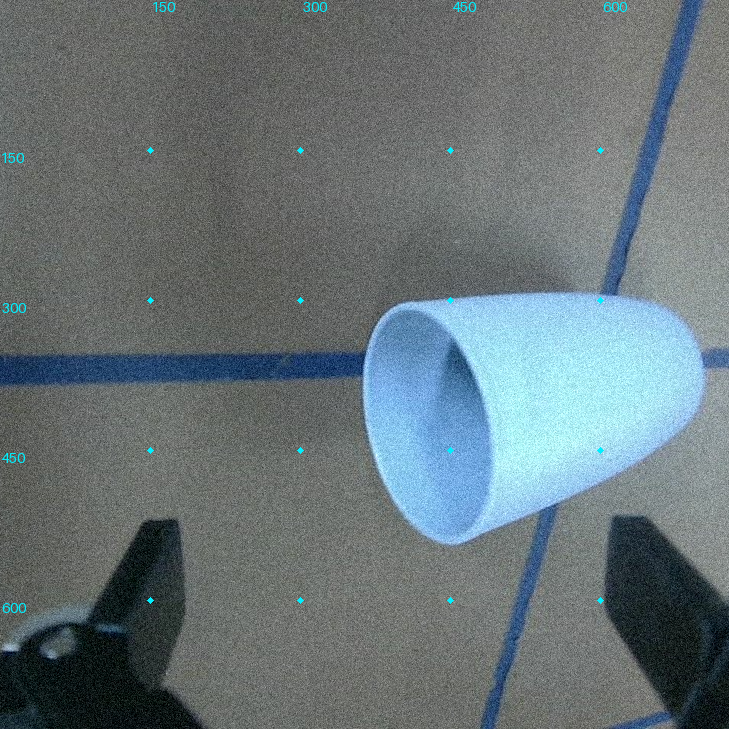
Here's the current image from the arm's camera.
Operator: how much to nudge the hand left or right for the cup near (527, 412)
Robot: right by 4.0cm
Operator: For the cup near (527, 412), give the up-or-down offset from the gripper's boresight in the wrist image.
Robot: up by 1.5cm
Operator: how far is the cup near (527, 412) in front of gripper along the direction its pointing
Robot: ~4.7cm
